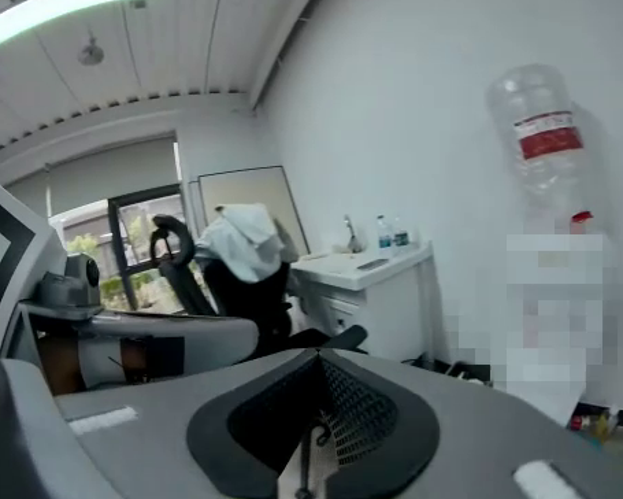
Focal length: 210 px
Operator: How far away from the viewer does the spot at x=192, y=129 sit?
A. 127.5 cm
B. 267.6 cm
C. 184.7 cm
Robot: C. 184.7 cm
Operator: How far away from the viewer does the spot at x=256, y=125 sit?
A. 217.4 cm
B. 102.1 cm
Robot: A. 217.4 cm
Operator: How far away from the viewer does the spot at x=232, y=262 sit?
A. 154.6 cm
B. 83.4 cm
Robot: B. 83.4 cm
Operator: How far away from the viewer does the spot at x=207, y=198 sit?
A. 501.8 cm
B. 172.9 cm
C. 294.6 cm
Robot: B. 172.9 cm
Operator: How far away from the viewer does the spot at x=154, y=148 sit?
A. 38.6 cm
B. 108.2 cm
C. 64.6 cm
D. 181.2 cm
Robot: D. 181.2 cm
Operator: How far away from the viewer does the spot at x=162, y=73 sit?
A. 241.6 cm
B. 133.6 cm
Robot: B. 133.6 cm
